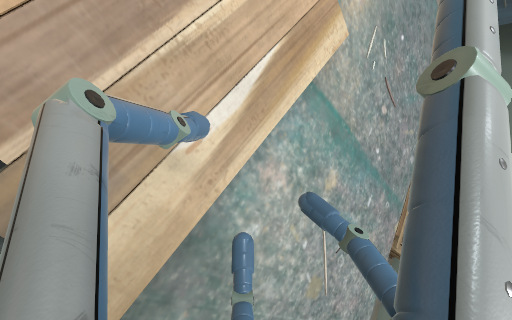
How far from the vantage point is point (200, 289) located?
26.5cm

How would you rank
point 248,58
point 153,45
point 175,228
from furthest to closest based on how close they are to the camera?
point 248,58
point 175,228
point 153,45

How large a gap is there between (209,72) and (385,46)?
0.371 meters

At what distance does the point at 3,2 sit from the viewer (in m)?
0.142

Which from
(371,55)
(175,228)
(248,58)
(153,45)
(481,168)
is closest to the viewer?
(481,168)

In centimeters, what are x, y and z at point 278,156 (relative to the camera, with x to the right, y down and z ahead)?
(2.6, -0.4, 31.8)

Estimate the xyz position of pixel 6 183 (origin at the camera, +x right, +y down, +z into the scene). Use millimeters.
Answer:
(-137, 13, 150)

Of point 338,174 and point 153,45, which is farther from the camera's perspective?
point 338,174

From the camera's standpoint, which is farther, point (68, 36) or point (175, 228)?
point (175, 228)

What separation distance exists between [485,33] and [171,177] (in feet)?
0.641

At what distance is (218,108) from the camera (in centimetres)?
23.4

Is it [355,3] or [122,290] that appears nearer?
[122,290]

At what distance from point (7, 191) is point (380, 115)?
1.611ft

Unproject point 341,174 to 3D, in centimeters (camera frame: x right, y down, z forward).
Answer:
(12.9, 2.2, 41.3)

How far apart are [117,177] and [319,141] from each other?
258 millimetres

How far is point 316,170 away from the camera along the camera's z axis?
14.57 inches

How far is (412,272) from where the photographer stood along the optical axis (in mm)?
41

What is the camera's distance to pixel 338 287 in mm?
441

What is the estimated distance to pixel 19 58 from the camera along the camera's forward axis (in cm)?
14.8

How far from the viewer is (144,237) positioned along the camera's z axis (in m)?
0.203

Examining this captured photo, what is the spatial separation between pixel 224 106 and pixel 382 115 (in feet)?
1.152

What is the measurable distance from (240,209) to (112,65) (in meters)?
0.176

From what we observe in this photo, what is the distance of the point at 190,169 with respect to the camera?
0.223m
